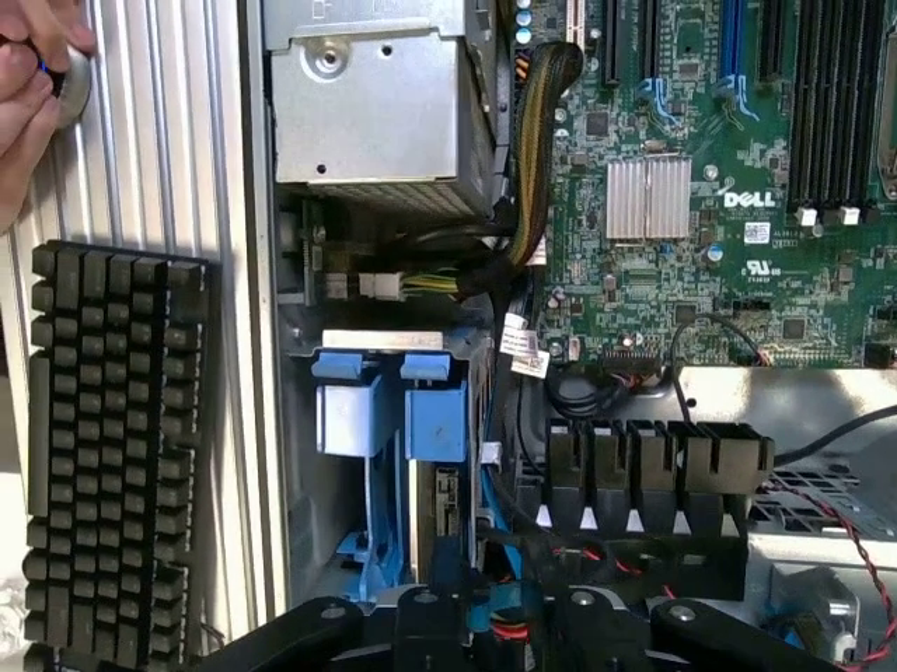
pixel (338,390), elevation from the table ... 154 mm
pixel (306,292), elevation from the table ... 144 mm
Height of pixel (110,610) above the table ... 41 mm
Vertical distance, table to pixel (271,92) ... 160 mm
